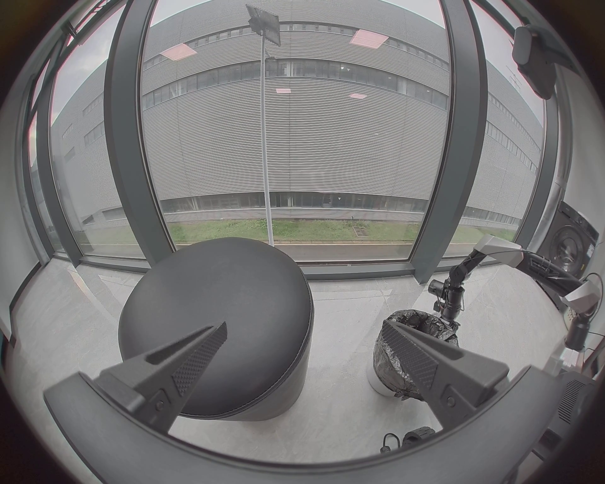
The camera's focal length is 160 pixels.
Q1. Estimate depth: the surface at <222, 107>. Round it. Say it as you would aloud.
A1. Forty-five centimetres.

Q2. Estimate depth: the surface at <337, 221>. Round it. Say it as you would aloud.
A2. Seventy-four centimetres.

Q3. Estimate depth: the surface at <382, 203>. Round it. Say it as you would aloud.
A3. Seventy centimetres.

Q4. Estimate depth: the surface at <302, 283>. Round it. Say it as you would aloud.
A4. Twenty-three centimetres.

